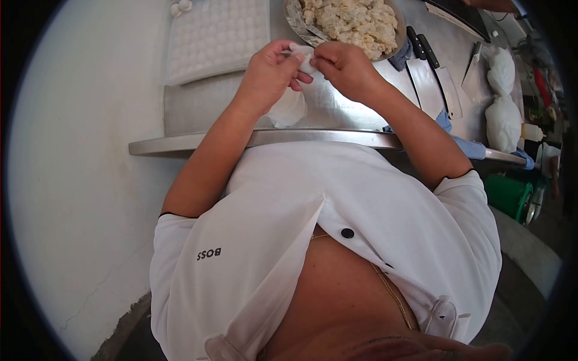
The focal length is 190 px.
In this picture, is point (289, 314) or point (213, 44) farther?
point (213, 44)

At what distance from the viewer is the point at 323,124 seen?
0.44m

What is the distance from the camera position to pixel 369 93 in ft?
0.72

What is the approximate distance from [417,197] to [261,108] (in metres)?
0.23

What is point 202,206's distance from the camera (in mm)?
245

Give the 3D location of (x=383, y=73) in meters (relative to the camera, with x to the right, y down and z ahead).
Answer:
(0.242, -0.266, 0.392)

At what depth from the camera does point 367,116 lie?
43.0 centimetres

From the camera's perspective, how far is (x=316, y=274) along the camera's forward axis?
5.30 inches

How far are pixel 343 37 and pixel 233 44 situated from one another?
261 mm

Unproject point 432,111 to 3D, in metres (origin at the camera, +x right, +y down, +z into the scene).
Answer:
(0.417, -0.186, 0.409)

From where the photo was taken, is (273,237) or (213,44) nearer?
(273,237)

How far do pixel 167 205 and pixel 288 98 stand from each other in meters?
0.35

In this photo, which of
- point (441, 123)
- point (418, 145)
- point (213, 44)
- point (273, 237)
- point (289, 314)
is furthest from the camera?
point (441, 123)

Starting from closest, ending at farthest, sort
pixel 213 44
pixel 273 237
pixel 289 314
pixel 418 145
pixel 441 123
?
pixel 289 314
pixel 273 237
pixel 418 145
pixel 213 44
pixel 441 123

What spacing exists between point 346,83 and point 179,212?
1.010 ft

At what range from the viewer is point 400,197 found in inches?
6.87

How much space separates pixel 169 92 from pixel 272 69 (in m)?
0.42

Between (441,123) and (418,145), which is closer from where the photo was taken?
(418,145)

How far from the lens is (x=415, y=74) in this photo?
382 millimetres

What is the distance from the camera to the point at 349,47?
0.20 meters

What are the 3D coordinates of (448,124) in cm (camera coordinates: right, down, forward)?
(49.0, -15.7, 40.9)

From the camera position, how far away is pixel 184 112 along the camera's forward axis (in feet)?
1.43

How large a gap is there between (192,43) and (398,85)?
22.50 inches
